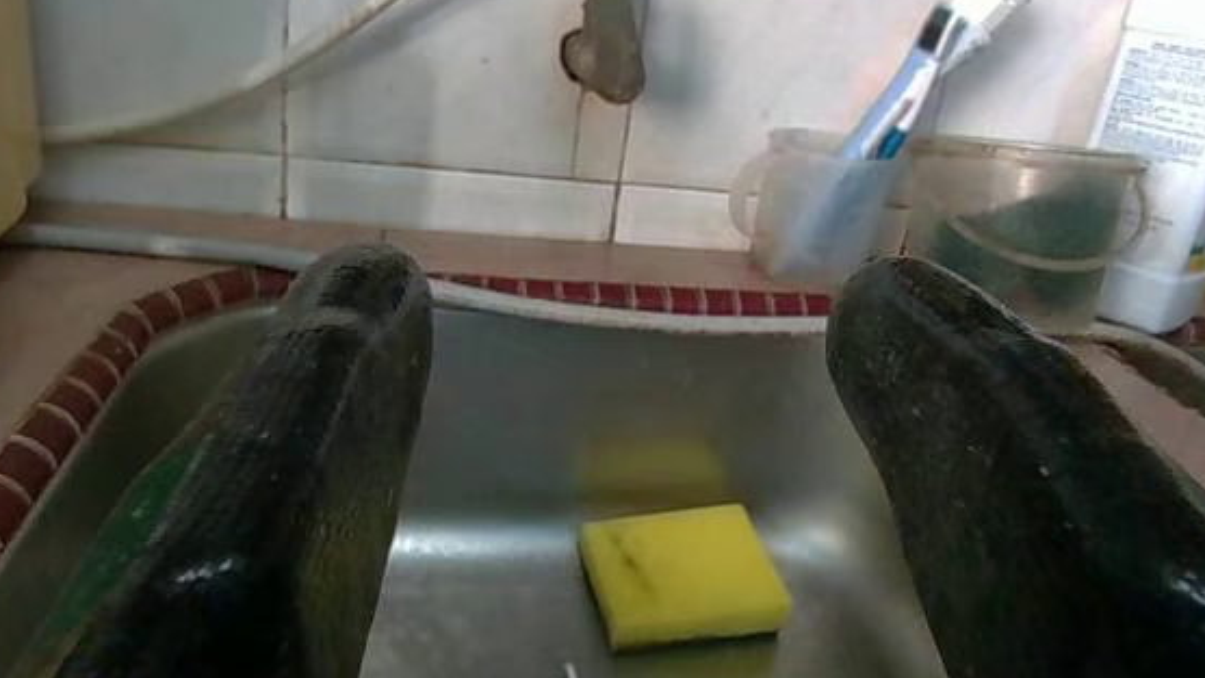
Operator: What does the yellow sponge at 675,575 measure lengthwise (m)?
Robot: 0.097 meters
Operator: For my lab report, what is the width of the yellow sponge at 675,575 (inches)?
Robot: 2.6 inches
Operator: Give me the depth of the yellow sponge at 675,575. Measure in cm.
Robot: 45.2 centimeters
